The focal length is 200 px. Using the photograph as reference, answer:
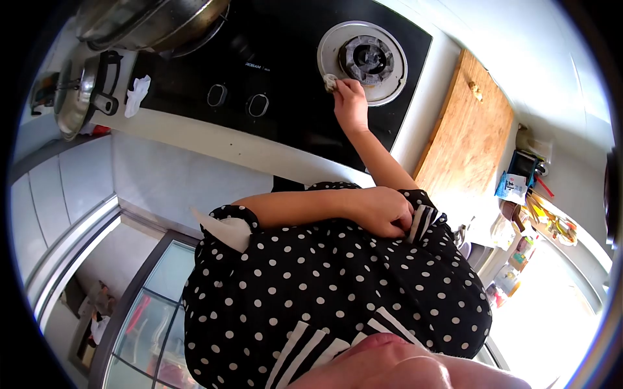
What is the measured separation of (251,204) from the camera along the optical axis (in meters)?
0.281

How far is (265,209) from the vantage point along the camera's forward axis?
271 millimetres

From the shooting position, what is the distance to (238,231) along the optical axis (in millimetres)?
244

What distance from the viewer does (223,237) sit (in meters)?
0.233

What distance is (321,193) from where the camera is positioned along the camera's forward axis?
0.259m

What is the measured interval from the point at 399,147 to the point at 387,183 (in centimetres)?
15.4

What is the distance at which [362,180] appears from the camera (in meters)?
0.488

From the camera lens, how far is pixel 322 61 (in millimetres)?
358

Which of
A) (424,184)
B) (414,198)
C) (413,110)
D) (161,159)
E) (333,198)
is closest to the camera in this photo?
(333,198)

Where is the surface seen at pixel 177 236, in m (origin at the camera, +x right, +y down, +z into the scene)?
(-1.102, 0.306, 1.290)

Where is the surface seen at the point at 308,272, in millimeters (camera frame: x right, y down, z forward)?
(-7, 82, 211)

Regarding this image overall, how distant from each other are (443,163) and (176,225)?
1709 mm

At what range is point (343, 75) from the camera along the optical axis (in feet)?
1.237

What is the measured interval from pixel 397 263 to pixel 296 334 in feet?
0.465

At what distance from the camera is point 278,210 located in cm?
26.8

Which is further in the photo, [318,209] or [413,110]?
[413,110]

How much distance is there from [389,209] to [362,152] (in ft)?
0.503

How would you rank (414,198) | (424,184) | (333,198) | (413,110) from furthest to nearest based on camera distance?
(424,184), (413,110), (414,198), (333,198)

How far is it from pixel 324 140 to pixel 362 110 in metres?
0.458

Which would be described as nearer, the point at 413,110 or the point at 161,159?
the point at 413,110

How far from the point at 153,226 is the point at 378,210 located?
1.787 m

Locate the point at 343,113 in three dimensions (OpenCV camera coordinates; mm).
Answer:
(54, -164, 357)
